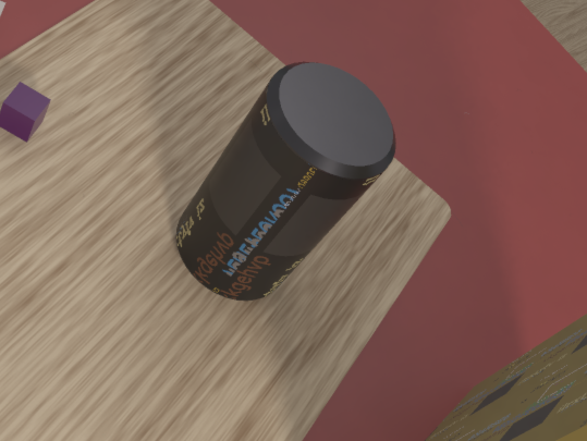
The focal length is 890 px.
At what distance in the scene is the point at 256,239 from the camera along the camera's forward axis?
42.6 centimetres

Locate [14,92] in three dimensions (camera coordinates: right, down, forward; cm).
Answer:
(-14.5, -6.7, 45.8)

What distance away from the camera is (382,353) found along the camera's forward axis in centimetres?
50.3

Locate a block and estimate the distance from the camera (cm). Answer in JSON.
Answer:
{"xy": [23, 111], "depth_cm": 45.4}

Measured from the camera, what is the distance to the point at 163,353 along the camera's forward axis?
0.436 m

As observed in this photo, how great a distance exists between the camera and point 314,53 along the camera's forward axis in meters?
0.621

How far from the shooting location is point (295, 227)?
16.39 inches

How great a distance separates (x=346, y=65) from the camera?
0.630 metres

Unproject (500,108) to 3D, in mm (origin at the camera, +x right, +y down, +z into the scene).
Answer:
(155, -84, 687)

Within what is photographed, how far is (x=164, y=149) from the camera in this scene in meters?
0.509

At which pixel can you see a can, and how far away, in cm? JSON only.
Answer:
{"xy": [284, 180], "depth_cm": 39.5}

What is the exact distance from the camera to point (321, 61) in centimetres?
62.0
